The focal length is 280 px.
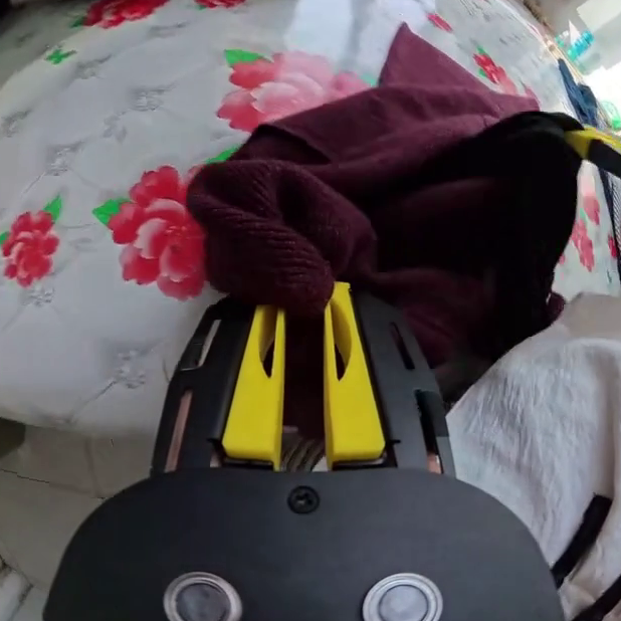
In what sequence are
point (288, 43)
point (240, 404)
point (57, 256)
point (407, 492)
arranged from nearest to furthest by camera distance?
point (407, 492), point (240, 404), point (57, 256), point (288, 43)

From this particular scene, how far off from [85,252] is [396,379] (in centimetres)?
30.3

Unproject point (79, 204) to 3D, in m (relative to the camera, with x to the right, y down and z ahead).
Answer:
(-0.248, -0.106, 0.228)

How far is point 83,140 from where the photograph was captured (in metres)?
0.226

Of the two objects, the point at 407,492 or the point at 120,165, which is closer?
the point at 407,492

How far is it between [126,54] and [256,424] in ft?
1.566

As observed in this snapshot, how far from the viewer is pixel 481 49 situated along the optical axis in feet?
1.491

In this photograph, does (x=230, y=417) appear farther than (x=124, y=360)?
No

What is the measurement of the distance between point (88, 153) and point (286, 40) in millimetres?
321

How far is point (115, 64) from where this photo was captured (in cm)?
23.1

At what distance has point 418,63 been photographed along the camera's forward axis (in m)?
0.363

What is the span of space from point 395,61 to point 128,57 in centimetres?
42.1

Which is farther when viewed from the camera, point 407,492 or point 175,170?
point 175,170

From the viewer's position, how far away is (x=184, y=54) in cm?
25.7

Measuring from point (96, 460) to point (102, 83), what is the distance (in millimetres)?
452

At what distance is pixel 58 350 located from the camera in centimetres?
21.5

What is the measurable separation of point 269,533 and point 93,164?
1.179ft

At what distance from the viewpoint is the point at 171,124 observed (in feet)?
0.832

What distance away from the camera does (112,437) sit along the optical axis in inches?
9.22

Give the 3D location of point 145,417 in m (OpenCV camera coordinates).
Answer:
(-0.162, 0.109, 0.243)

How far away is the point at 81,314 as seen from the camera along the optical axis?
22.5 centimetres

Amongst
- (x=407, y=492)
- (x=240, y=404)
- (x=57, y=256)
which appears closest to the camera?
(x=407, y=492)

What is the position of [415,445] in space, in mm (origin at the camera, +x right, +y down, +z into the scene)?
(26, 34, 65)
